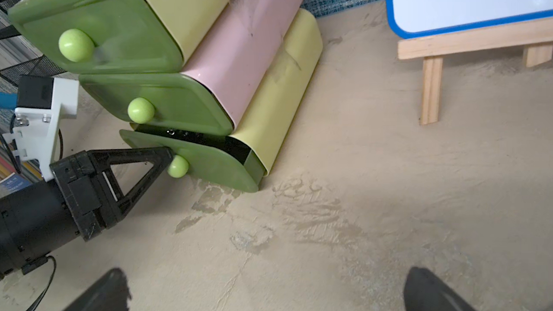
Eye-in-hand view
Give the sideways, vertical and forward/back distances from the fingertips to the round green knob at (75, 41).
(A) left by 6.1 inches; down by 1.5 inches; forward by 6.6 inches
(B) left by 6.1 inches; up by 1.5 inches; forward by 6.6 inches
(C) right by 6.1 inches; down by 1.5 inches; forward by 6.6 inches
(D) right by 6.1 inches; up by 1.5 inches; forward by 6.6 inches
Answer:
B
